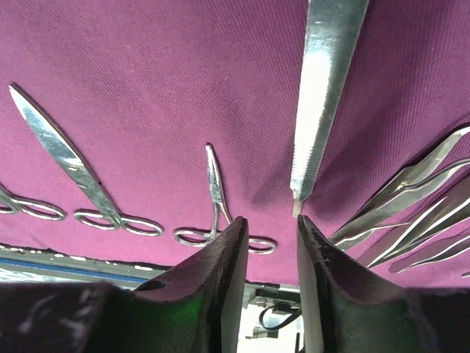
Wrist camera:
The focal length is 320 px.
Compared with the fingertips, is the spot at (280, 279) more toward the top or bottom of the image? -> bottom
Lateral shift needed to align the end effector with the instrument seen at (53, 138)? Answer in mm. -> left: 78 mm
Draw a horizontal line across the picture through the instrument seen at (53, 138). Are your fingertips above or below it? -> below
